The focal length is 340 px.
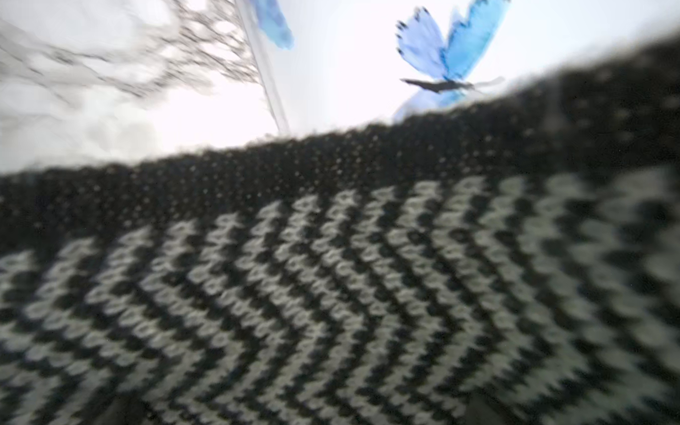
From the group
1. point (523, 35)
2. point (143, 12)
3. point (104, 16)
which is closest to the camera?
point (104, 16)

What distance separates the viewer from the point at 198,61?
0.858 feet

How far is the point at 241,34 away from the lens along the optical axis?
0.30m

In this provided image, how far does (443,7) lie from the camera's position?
28.0cm

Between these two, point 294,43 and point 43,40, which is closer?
point 43,40

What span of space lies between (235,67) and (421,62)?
0.17 meters

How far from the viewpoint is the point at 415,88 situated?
1.042 feet

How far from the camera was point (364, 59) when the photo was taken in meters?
0.33

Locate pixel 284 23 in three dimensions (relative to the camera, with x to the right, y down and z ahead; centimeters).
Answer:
(-5.9, -18.2, 34.3)

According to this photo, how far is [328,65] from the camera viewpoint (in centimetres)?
34.8

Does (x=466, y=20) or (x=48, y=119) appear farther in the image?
(x=466, y=20)

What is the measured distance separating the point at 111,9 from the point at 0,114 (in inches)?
3.86

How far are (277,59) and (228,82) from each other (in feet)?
0.27

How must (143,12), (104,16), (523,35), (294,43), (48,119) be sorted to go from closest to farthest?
(48,119) < (104,16) < (143,12) < (523,35) < (294,43)

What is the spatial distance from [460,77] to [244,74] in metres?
0.19

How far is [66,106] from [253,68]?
17.1cm

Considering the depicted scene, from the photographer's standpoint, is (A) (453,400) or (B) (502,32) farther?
(B) (502,32)

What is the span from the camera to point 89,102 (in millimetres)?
192

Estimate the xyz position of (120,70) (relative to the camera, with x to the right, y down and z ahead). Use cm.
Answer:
(-14.9, -9.0, 21.0)

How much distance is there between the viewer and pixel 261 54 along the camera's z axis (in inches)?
12.85

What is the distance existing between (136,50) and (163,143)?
62mm

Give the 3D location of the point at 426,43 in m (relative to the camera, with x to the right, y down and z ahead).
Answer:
(0.071, -0.134, 0.298)

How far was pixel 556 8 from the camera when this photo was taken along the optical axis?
0.818 feet
